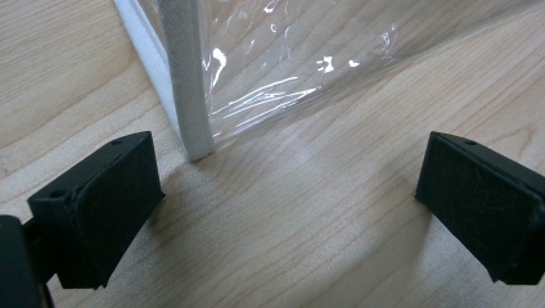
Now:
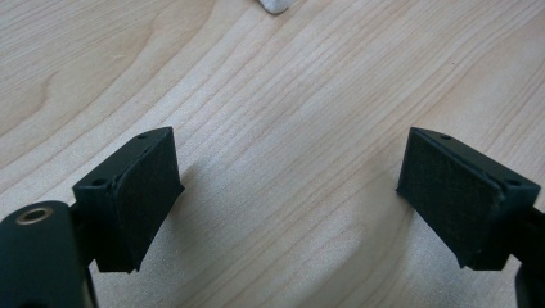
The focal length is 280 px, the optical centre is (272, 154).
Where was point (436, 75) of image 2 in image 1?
[524, 62]
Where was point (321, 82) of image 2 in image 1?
[405, 62]
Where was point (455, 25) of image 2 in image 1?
out of view
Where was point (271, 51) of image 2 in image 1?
[354, 28]
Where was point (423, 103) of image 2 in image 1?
[510, 89]
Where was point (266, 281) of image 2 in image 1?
[356, 249]
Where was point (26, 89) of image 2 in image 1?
[115, 48]
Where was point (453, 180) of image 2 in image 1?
on the gripper
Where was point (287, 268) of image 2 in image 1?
[375, 238]
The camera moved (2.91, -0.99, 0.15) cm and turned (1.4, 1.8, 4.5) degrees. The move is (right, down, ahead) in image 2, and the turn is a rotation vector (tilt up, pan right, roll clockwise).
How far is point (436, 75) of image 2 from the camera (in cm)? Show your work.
Same point in image 1: (524, 62)
Lens distortion: small
With the camera's turn undone = (524, 62) rotated by (-1.4, -1.8, -4.5) degrees = (499, 53)
Shift in x = 499 - 436 = 63 px
Pixels from centre = 499 - 272 = 227 px
Depth = (focal length × move right - pixels from centre × move ahead) / shift = (280 × 2.91 - 227 × 0.15) / 63 = (814.8 - 34.05) / 63 = 780.75 / 63 = 12.4 cm
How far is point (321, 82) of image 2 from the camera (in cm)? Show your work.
Same point in image 1: (405, 62)
Lens distortion: small
With the camera's turn undone = (405, 62) rotated by (-1.4, -1.8, -4.5) degrees = (386, 61)
Shift in x = 386 - 321 = 65 px
Pixels from centre = 386 - 272 = 114 px
Depth = (focal length × move right - pixels from centre × move ahead) / shift = (280 × 2.91 - 114 × 0.15) / 65 = (814.8 - 17.1) / 65 = 797.7 / 65 = 12.3 cm
